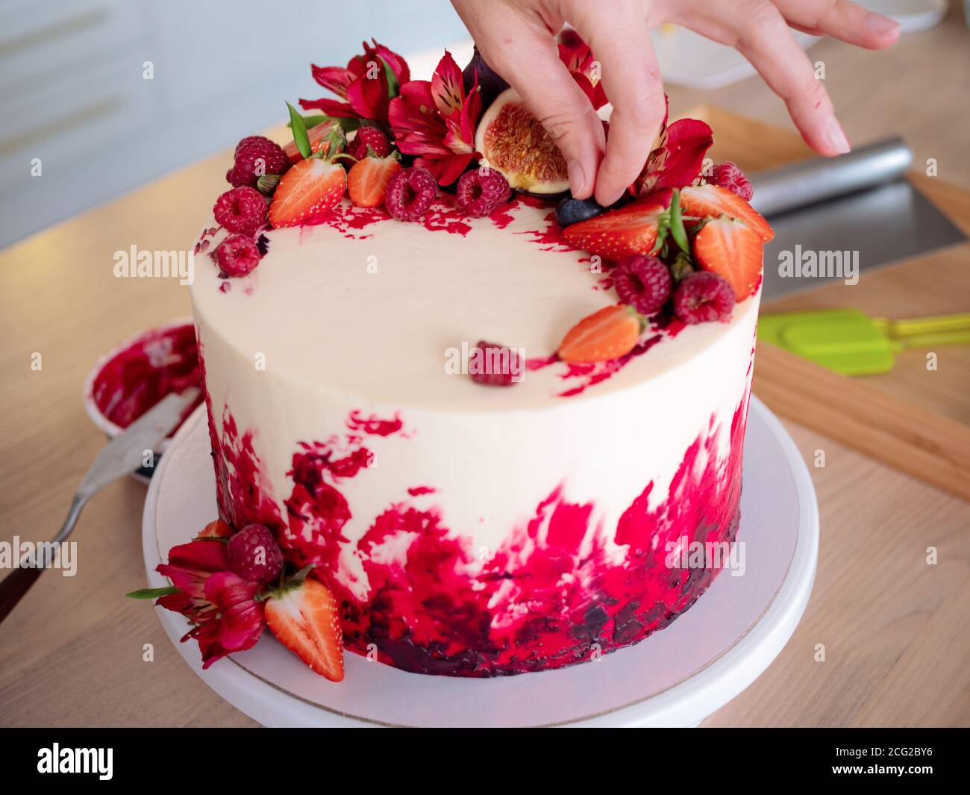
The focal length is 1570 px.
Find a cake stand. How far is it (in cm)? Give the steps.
Pixel: (536, 698)
Opposite edges: (171, 640), (802, 610)
Size in pixels = sqrt((802 - 171)**2 + (640 - 610)**2) = 632 px
Real size ~ 23.0 cm
Distance from the camera = focal length * real size / size in pixels = 1570 * 23.0 / 632 = 57.1 cm
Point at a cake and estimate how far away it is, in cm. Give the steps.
Pixel: (458, 435)
Opposite edges: (206, 226), (734, 537)
Size in pixels = sqrt((734 - 206)**2 + (537 - 226)**2) = 613 px
Real size ~ 21.7 cm
Distance from the camera = focal length * real size / size in pixels = 1570 * 21.7 / 613 = 55.6 cm
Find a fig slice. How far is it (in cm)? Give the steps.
Pixel: (520, 147)
Opposite edges: (489, 106), (555, 192)
Size in pixels = sqrt((555 - 489)**2 + (192 - 106)**2) = 108 px
Real size ~ 4.3 cm
Distance from the camera = focal length * real size / size in pixels = 1570 * 4.3 / 108 = 62.5 cm
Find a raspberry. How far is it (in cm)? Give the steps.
Pixel: (642, 283)
Opposite edges: (621, 259), (663, 304)
Size in pixels = sqrt((663 - 621)**2 + (304 - 259)**2) = 62 px
Real size ~ 2.2 cm
Distance from the camera = focal length * real size / size in pixels = 1570 * 2.2 / 62 = 55.7 cm
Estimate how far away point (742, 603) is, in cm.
59.4
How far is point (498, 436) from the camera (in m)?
0.517
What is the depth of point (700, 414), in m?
0.551
